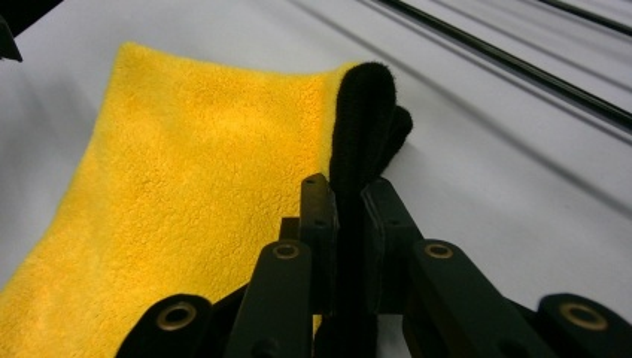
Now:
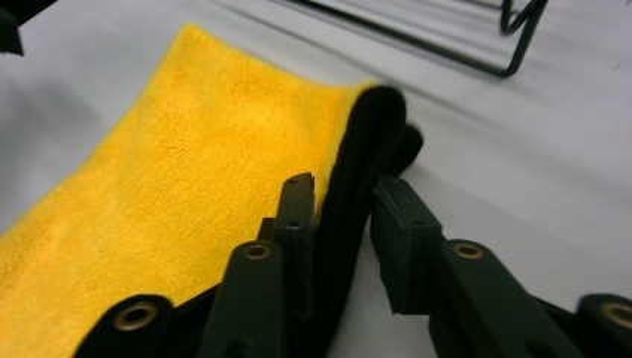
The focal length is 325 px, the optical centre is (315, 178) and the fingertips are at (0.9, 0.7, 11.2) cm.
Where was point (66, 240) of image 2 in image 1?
[55, 315]
